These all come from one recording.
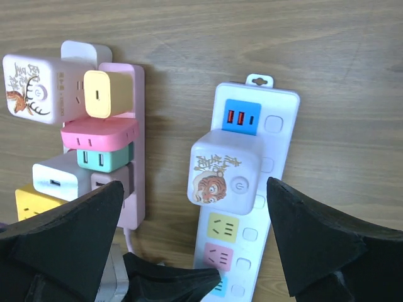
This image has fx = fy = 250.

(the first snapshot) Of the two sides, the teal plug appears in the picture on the left.
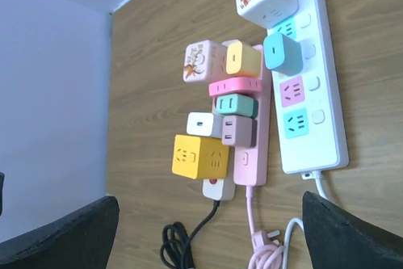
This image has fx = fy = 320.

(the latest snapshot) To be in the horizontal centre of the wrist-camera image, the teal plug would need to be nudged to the left.
